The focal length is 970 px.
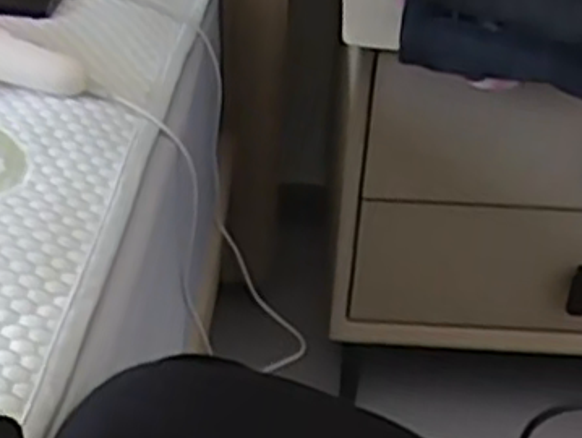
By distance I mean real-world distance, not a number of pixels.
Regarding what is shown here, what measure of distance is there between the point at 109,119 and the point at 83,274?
0.525 ft

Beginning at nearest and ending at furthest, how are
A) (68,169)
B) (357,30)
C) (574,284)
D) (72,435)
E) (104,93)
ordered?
(72,435) → (68,169) → (104,93) → (357,30) → (574,284)

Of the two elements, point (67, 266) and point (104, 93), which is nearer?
point (67, 266)

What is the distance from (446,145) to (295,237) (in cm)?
56.6

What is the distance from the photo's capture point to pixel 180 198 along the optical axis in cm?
68.7

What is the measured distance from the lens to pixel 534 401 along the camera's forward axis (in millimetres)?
1018

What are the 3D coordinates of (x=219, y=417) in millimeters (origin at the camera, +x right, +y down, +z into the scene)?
(-29, 81, 392)

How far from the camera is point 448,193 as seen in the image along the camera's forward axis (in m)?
0.905

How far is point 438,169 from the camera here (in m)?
0.884

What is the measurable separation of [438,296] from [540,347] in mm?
124

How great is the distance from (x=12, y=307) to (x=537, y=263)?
0.607m

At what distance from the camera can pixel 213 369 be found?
0.420 meters

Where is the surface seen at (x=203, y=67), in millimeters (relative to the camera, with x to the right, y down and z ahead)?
(-71, -123, 797)

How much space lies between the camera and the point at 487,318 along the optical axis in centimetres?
99.8

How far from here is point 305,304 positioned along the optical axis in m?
1.448

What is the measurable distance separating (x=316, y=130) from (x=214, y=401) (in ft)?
2.908

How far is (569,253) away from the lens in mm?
942

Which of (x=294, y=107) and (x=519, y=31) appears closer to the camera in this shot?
(x=519, y=31)

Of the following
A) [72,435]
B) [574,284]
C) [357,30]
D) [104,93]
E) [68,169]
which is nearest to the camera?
[72,435]

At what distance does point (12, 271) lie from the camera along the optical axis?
0.498 meters

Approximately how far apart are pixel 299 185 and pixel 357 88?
47.0 centimetres

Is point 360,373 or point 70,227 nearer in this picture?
point 70,227

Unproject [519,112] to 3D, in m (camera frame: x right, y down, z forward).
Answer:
(0.189, -0.088, 0.821)
